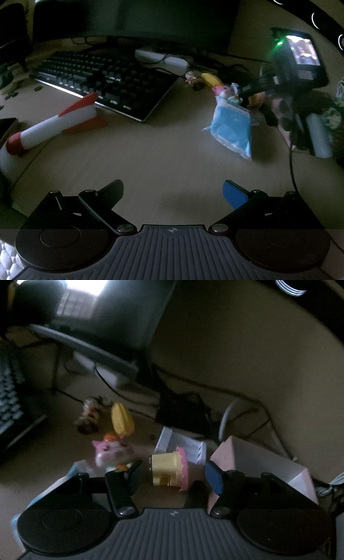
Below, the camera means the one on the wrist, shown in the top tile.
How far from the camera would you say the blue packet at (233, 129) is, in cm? Approximately 21.3 cm
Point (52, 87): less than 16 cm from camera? No
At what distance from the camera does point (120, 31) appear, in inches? Approximately 13.1 in
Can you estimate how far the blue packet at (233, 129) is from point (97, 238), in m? Approximately 0.207 m
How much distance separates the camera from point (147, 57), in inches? Approximately 17.2 in
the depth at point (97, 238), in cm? Approximately 5.1 cm
